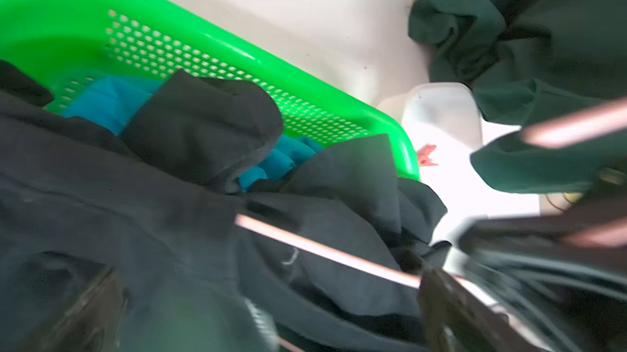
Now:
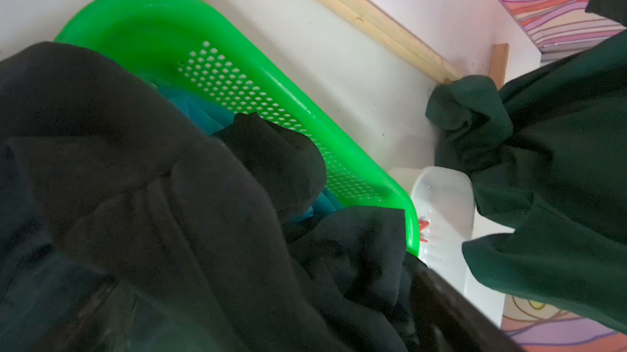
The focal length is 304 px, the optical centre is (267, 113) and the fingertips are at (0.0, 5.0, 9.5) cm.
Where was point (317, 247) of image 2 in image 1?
[302, 197]
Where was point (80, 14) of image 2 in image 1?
out of view
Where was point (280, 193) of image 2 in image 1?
[229, 149]
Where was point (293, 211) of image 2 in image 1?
[248, 164]
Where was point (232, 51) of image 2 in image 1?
[142, 13]
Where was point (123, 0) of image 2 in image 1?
out of view
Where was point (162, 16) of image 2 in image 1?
out of view
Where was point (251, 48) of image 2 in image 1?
[164, 5]
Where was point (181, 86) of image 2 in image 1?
[118, 72]
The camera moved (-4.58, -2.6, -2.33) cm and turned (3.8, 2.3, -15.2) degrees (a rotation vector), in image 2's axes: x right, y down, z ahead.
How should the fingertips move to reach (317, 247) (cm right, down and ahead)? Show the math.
Match in image 1: (302, 197)
Lens distortion: small
With the camera's turn undone = (302, 197) rotated by (-3.8, -2.3, 15.2) degrees = (264, 223)
Parallax in x = 264 - 317 = -53 px
Pixels from centre = 264 - 267 = -3 px
Depth = (focal length * move right - pixels from centre * move ahead) / parallax = (304 * (-4.58) - (-3) * (-2.33)) / (-53) = (-1392.32 - 6.99) / (-53) = -1399.31 / (-53) = 26.4 cm
Right of the camera: about 4.3 cm
Down from the camera: about 11.0 cm
From the fingertips = (right, down, depth) - fingertips = (4.3, 11.0, 26.4) - (0.0, 5.0, 9.5) = (4.3, 6.0, 16.9) cm
Is that point where the fingertips would close? no
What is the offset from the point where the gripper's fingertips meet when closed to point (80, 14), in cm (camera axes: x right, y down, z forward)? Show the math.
Match in image 1: out of view, so can't triangulate
Estimated depth: about 16.7 cm
Right of the camera: about -10.3 cm
Down from the camera: about -5.1 cm
From the fingertips = (right, down, depth) - fingertips = (-10.3, -5.1, 16.7) - (0.0, 5.0, 9.5) = (-10.3, -10.1, 7.2) cm
Is that point where the fingertips would close? no
